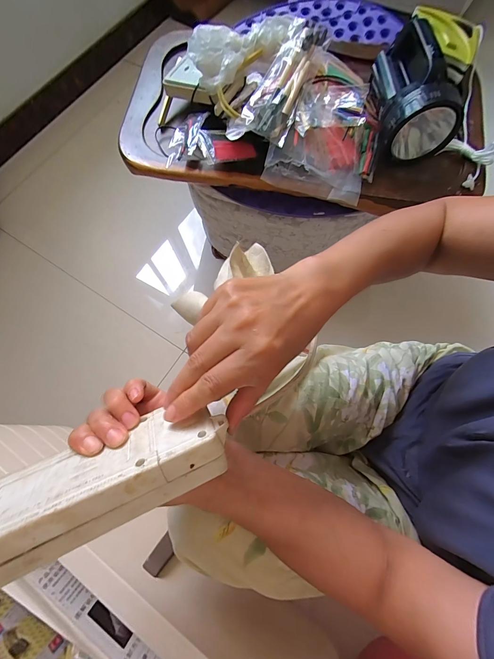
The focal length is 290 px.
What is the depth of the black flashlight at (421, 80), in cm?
48.7
